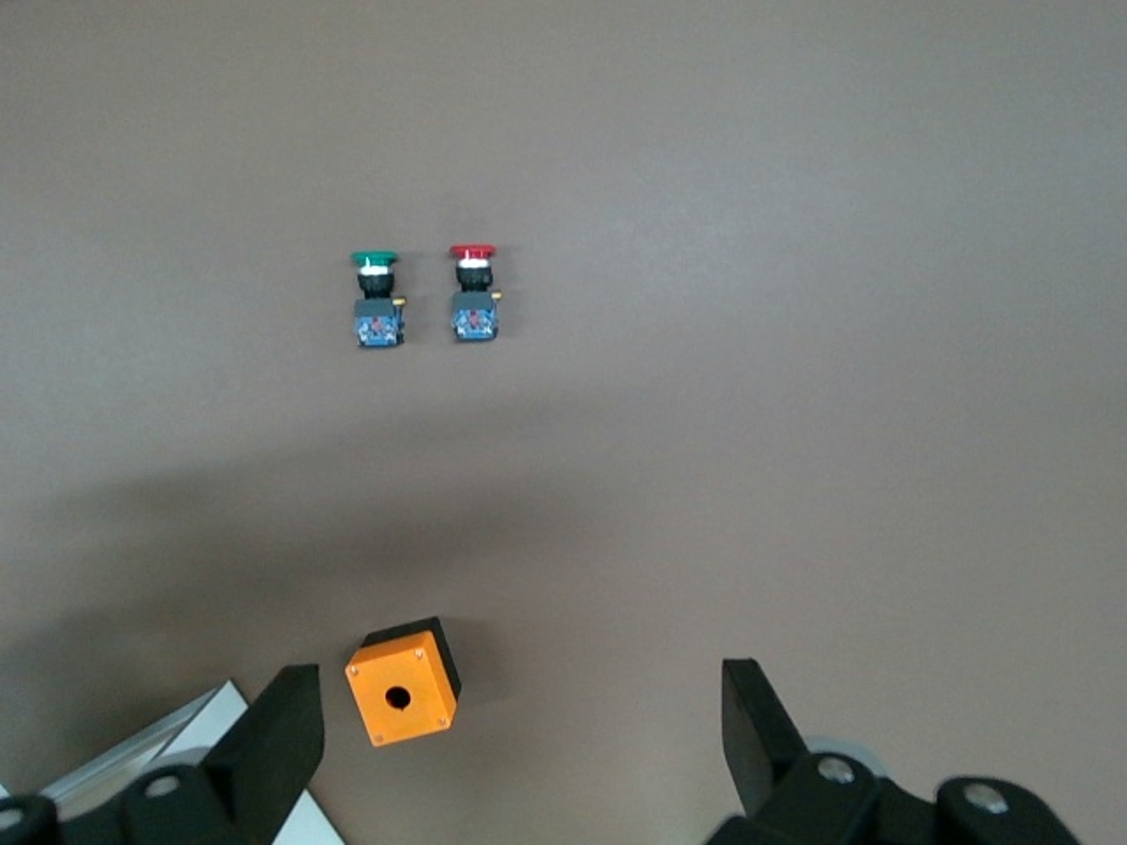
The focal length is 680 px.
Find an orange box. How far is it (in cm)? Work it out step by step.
Location: (400, 673)
Endpoints: (386, 628), (421, 735)
Span in pixels = √((421 − 386)² + (735 − 628)²) = 113 px
Real span ≈ 10.0 cm
Depth = focal length × real span ÷ span in pixels = 680 × 10.0 ÷ 113 = 60.2 cm
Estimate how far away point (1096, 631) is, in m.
0.628
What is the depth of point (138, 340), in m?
0.596
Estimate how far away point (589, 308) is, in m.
0.587
